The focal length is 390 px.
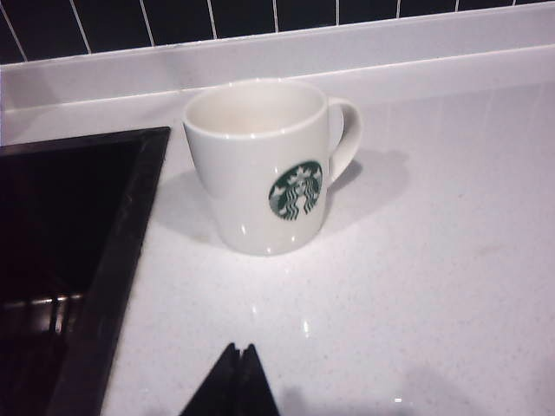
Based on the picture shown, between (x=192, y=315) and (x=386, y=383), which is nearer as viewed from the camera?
(x=386, y=383)

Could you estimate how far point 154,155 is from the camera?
1.227 feet

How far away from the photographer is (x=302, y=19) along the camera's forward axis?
491 mm

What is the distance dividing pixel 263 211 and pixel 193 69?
0.333m

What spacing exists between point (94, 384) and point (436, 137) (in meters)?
0.326

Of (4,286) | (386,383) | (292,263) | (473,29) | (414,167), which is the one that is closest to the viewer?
(386,383)

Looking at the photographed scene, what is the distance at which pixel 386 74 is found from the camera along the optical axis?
19.82 inches

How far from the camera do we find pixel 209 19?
1.571ft

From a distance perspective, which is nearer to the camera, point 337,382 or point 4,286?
point 337,382

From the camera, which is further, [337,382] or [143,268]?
[143,268]

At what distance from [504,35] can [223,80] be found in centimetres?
37.0

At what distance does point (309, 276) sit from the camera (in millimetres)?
243

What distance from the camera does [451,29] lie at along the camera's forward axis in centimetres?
50.4

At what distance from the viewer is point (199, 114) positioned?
24.8 centimetres

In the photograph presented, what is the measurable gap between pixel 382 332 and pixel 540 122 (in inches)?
11.29

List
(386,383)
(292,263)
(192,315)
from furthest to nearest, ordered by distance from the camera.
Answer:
(292,263), (192,315), (386,383)

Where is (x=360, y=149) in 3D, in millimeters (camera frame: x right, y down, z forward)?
(71, -52, 361)

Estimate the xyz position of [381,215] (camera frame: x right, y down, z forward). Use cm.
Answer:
(7.1, 0.6, 28.3)

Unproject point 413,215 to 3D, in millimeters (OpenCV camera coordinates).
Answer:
(93, 6, 280)

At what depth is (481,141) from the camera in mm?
351

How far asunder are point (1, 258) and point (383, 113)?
44.2 centimetres

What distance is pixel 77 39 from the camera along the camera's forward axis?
0.475 metres

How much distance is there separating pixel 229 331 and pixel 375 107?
0.305 metres
